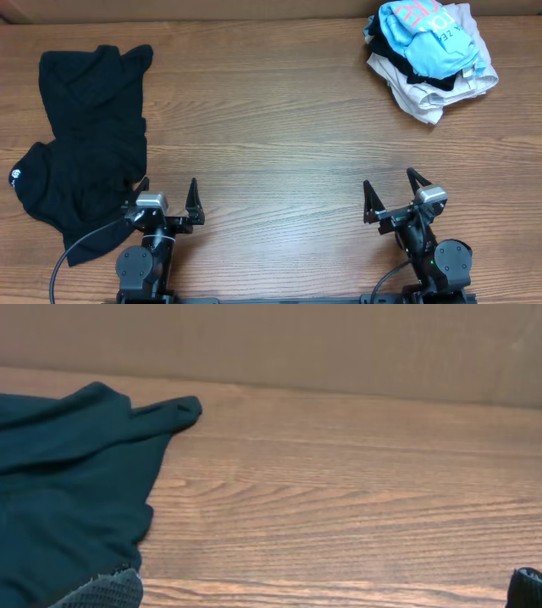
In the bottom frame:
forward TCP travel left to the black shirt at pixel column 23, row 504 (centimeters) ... 18
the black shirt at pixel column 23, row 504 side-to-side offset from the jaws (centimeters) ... 24 to the left
